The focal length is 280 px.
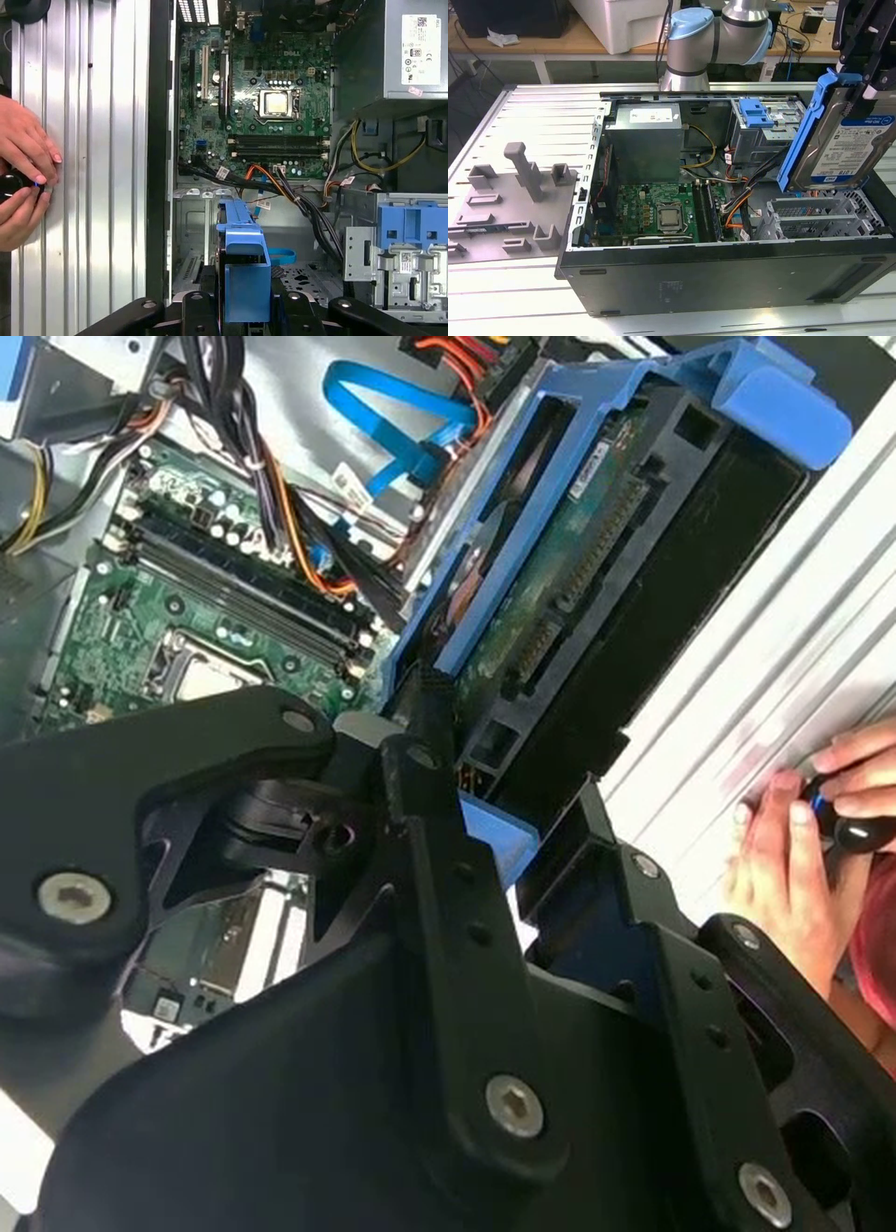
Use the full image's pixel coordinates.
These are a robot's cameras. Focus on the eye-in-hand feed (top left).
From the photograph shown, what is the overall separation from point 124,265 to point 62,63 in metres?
0.36

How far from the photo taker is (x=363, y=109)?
1.216 feet

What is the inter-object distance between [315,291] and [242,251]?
0.30 m

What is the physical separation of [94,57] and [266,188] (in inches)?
14.54

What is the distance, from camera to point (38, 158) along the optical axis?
16.95 inches

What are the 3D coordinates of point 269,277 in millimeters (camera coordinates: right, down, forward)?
(21, 48, 125)

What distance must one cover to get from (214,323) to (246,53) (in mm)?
437

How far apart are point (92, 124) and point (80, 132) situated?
0.079 ft

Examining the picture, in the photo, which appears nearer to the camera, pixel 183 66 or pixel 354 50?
pixel 354 50

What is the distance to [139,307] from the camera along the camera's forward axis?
10.5 centimetres

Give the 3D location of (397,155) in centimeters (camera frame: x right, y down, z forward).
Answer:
(28.2, -2.6, 44.3)

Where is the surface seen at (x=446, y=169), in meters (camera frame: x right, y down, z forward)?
(0.263, -0.004, 0.321)

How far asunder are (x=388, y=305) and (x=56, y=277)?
50.5 centimetres

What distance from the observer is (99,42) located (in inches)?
18.71

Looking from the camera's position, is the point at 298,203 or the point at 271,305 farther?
the point at 298,203

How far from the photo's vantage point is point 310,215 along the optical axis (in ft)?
1.27

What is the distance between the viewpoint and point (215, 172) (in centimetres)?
38.5

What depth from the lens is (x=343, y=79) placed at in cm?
41.9

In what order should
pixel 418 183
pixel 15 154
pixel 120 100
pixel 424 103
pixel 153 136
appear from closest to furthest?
pixel 153 136 → pixel 424 103 → pixel 418 183 → pixel 15 154 → pixel 120 100

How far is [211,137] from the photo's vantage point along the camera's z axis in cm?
45.1

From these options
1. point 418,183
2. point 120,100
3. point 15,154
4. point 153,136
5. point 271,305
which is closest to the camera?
point 271,305

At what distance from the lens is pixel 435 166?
341mm
